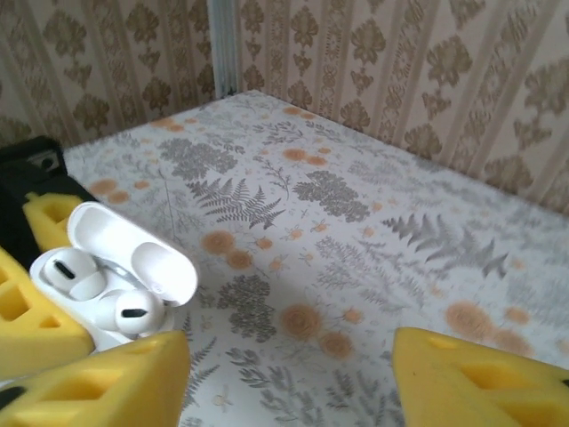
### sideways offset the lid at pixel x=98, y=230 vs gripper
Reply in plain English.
0.076 meters to the left or so.

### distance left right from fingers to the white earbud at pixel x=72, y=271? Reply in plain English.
Just about 0.079 meters to the left.

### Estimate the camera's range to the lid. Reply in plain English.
0.137 meters or so.

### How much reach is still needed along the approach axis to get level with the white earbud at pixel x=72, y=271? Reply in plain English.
It's 0.035 meters.

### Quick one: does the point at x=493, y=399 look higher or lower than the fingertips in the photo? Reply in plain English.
The point at x=493, y=399 is lower in the photo.

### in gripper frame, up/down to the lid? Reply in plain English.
Looks like 0.007 meters up.

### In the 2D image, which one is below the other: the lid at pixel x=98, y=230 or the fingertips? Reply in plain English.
The fingertips appear below the lid at pixel x=98, y=230 in the 2D image.

